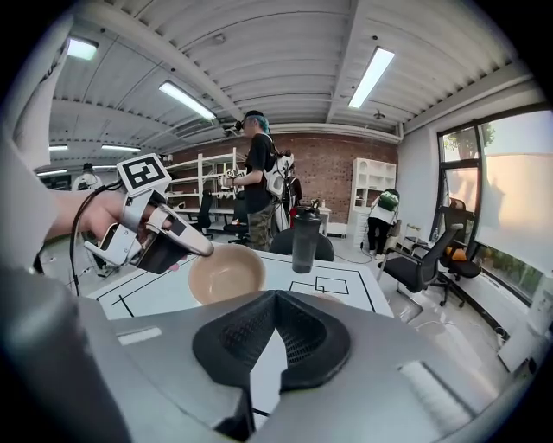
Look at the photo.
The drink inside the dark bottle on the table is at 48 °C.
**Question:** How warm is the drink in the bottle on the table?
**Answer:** The drink in the bottle is at 48 °C.

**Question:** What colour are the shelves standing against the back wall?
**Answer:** The shelves against the back wall are white.

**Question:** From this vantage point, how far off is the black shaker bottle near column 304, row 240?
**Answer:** 15.2 in

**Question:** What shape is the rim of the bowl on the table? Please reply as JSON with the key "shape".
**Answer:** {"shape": "round"}

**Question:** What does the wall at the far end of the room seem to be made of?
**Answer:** The far wall seems to be made of brick.

